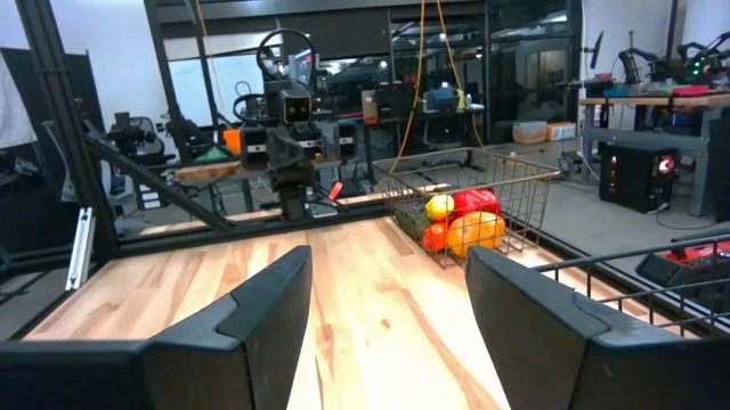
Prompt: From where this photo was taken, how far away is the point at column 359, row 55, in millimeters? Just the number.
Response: 4458

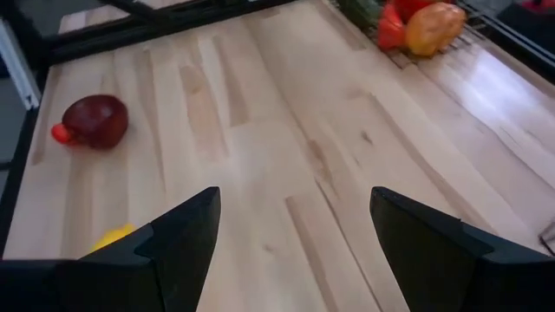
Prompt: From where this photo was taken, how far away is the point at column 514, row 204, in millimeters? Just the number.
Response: 294

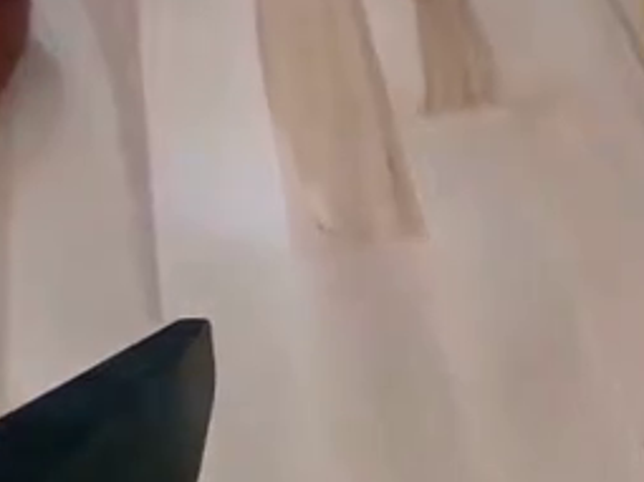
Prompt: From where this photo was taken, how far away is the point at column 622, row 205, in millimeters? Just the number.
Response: 268

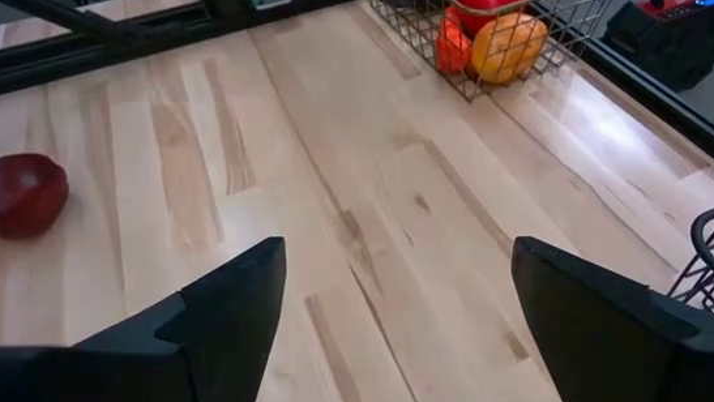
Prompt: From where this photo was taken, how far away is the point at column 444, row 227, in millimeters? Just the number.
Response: 367

